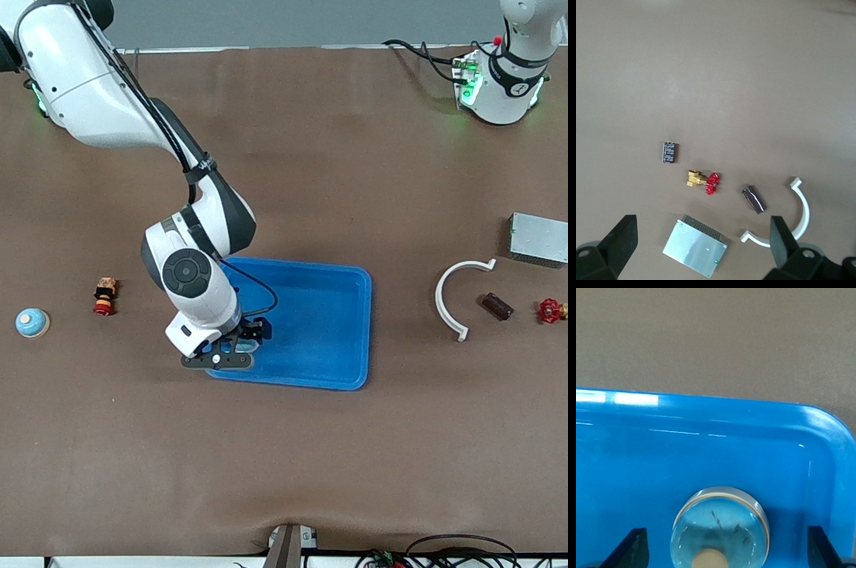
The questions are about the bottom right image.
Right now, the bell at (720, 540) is 1.6 centimeters from the gripper tips.
